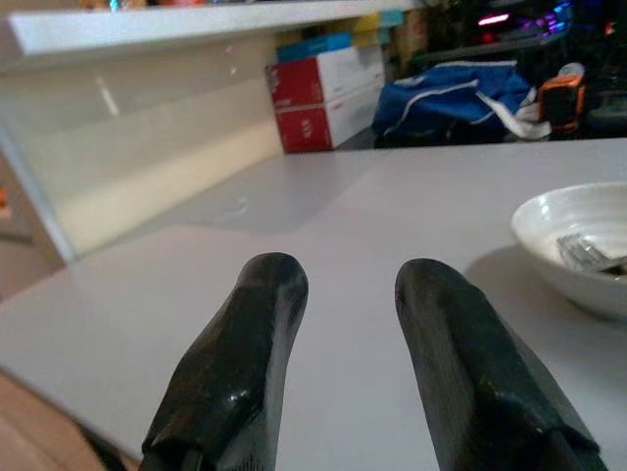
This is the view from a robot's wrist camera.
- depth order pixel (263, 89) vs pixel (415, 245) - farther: pixel (263, 89)
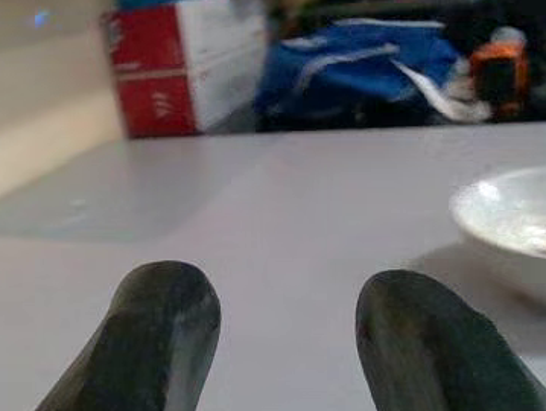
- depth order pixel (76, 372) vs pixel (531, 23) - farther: pixel (531, 23)
